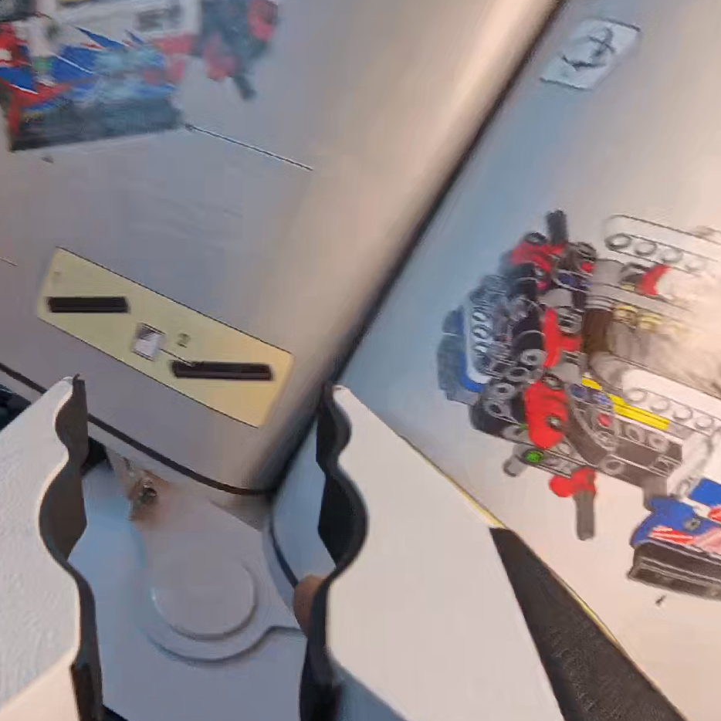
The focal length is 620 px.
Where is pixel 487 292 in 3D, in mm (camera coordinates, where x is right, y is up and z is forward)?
(29, 15, 176)

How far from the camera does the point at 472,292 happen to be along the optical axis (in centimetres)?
17.7

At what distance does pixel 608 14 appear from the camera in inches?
7.27

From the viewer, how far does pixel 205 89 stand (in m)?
0.185

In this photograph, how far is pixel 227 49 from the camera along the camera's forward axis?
0.602 feet

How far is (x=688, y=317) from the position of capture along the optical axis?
0.171 meters

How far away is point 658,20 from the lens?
183 millimetres

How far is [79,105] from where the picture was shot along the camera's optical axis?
0.187m

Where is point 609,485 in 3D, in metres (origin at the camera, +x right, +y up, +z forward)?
(0.057, -0.033, 0.168)

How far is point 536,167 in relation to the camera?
0.595 feet

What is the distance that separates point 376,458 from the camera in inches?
4.26
